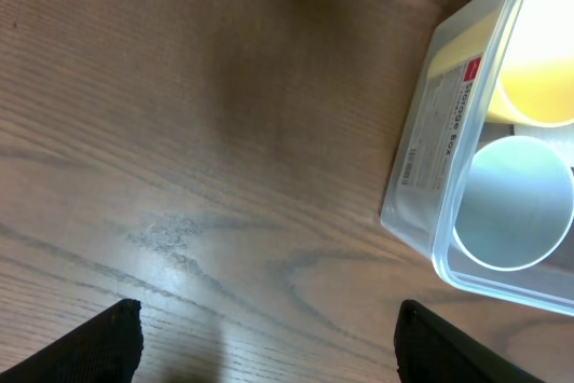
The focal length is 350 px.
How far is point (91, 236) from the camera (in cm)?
25.7
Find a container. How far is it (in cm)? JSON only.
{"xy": [461, 76], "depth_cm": 19.9}
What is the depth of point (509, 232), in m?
0.221
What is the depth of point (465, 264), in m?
0.191
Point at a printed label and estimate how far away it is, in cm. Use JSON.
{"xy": [432, 146], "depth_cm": 21.8}
